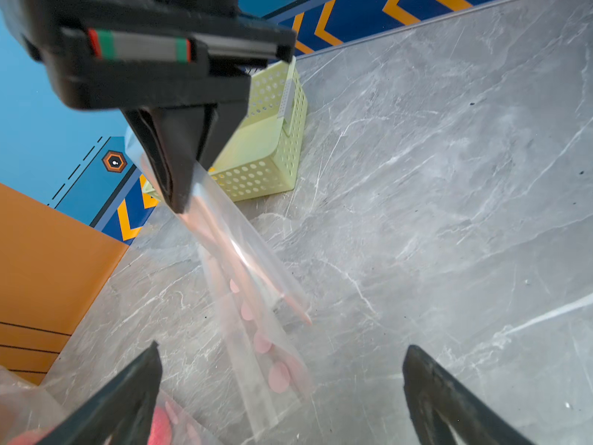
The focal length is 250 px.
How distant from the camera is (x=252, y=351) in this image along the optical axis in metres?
0.29

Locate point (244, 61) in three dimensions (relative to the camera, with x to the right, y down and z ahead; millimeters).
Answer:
(-23, -66, 106)

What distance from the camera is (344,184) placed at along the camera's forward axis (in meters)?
0.34

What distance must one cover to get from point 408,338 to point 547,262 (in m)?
0.12

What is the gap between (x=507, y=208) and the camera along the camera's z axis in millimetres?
243

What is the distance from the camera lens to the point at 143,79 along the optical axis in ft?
0.25

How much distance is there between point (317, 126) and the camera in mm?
429

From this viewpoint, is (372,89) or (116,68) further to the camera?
(372,89)

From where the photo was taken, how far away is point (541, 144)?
255mm

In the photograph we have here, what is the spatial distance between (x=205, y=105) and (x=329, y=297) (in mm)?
226

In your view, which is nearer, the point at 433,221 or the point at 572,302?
the point at 572,302

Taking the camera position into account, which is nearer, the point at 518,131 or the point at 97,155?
the point at 518,131

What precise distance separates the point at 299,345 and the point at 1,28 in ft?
2.10

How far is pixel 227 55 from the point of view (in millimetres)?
97

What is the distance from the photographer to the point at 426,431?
8.6 centimetres

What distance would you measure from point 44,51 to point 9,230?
1.867ft

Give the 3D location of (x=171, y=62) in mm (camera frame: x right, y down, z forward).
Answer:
(-42, -51, 81)
